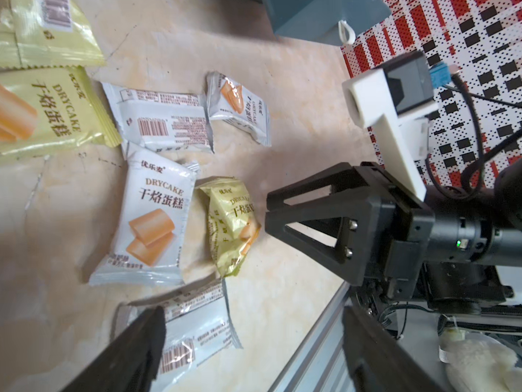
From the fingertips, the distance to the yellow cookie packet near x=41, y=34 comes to 7 in.
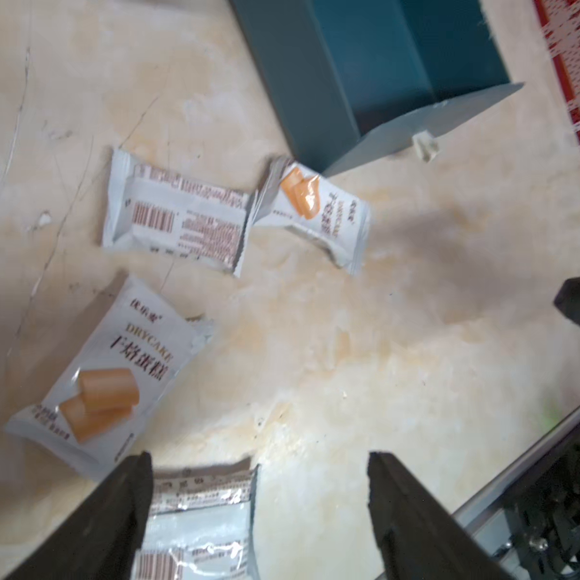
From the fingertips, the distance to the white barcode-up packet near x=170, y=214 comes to 5 in.
